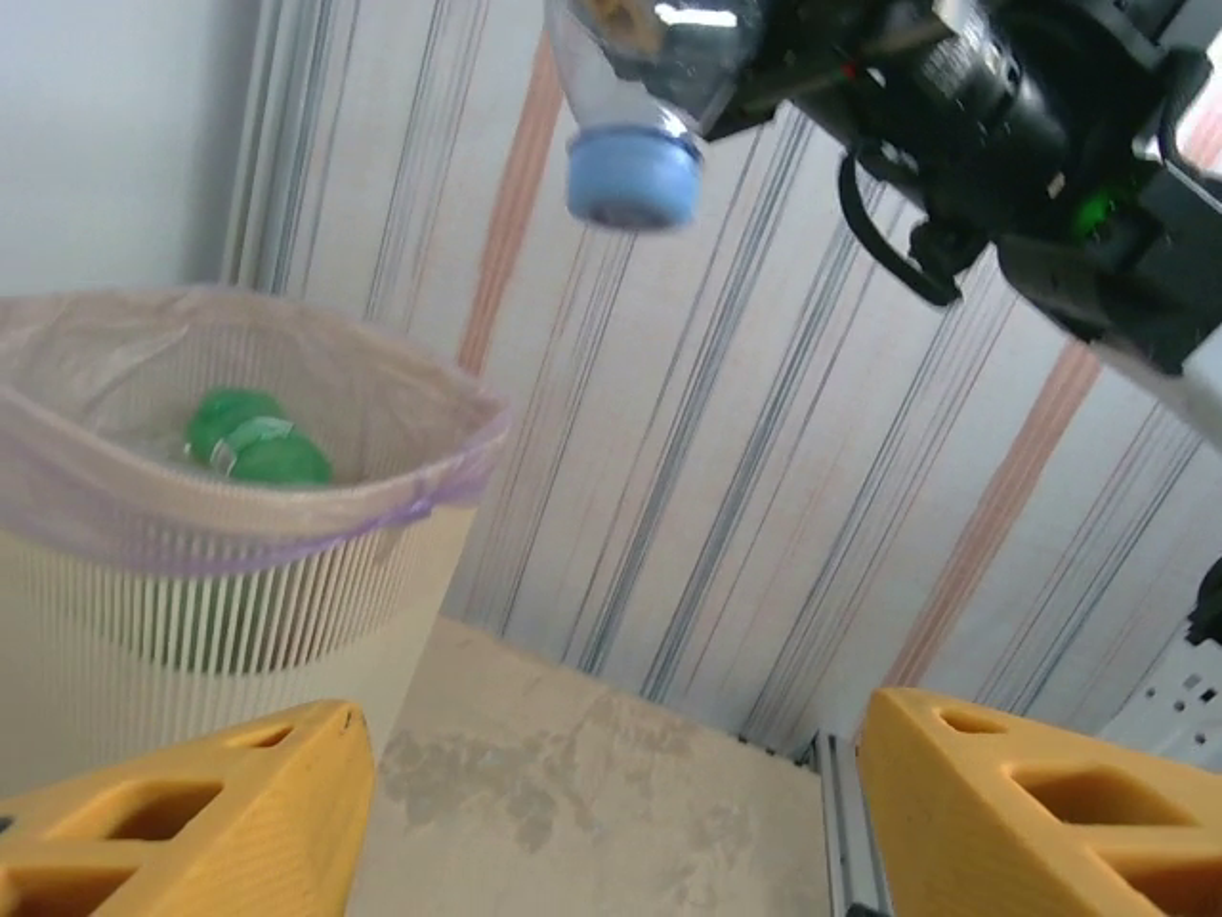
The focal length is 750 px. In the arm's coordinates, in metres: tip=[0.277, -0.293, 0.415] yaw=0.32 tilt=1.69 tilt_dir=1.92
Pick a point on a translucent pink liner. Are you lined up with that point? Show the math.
Translucent pink liner: at (115, 486)
Going straight down, the gripper lands: below the picture
Offset right in the picture ≈ -0.174 m
Offset up in the picture ≈ 0.196 m
Picture right, in the arm's axes = (cos(yaw), sin(yaw)) = (cos(0.32), sin(0.32)) = (0.949, 0.315)
Picture up, in the arm's axes = (-sin(yaw), cos(yaw)) = (-0.315, 0.949)
Move = offset right × picture right + offset up × picture up = -0.174 × (0.949, 0.315) + 0.196 × (-0.315, 0.949) = (-0.227, 0.131) m
Goal = tip + move = (0.277, -0.293) + (-0.227, 0.131) = (0.050, -0.162) m
Distance to move = √((-0.227)² + 0.131²) = 0.262 m
Lined up (within 0.02 m)? 0.262 ≥ 0.02, so no
